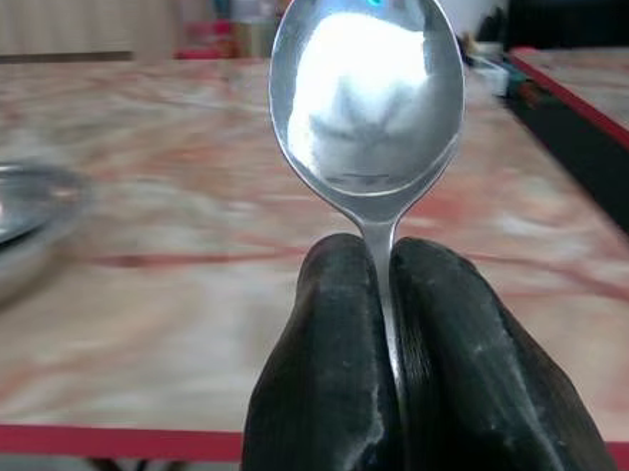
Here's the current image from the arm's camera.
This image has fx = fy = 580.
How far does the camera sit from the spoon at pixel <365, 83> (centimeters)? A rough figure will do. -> ~12 centimeters
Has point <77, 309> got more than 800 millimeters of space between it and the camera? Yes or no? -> no
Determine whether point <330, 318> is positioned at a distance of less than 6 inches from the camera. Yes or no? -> yes
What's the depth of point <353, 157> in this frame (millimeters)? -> ~117 millimeters
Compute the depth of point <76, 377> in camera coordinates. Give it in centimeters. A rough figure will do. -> ~27 centimeters
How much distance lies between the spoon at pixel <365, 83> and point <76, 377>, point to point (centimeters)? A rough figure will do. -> ~21 centimeters
